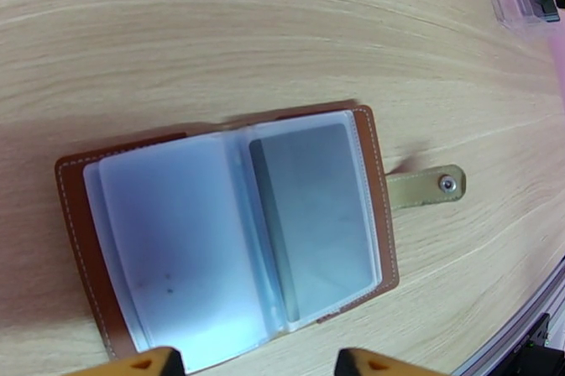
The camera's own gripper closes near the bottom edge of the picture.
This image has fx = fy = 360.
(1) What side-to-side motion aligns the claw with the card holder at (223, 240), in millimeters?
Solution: 14 mm to the left
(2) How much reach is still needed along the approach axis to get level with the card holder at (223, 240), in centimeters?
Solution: 6.0 cm
